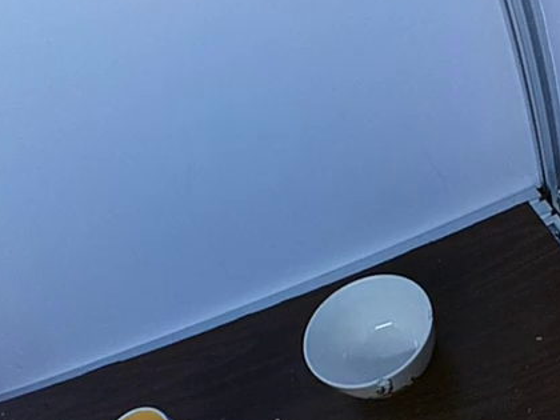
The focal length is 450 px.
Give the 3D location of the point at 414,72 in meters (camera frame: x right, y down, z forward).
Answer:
(0.132, -0.140, 0.428)

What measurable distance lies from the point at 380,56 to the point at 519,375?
0.323 metres

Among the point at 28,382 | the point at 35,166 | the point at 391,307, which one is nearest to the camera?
the point at 391,307

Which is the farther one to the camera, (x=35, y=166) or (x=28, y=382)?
(x=28, y=382)

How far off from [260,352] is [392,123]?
0.956 ft

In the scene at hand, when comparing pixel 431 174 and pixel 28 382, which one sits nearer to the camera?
pixel 431 174

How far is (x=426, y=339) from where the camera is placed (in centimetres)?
32.7

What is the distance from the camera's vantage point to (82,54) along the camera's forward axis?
0.420 metres

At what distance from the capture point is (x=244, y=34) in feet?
1.352

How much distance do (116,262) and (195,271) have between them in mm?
104

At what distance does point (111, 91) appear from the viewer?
44.2cm

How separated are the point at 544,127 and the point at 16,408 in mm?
904

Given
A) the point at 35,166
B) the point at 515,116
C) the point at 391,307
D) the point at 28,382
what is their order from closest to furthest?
the point at 391,307 < the point at 515,116 < the point at 35,166 < the point at 28,382

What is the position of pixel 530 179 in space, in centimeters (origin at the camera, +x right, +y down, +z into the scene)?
(30.1, -3.9, 48.8)

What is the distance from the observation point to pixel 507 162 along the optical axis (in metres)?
0.477

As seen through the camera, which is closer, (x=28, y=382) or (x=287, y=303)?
(x=287, y=303)

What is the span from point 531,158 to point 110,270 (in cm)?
54.4

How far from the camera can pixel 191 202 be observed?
51.0 cm

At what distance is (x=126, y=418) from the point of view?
0.341 meters

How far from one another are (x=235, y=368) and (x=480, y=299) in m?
0.280

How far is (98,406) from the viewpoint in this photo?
0.560 meters

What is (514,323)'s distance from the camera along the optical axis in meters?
0.364

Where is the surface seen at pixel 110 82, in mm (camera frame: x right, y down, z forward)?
(-178, -131, 436)
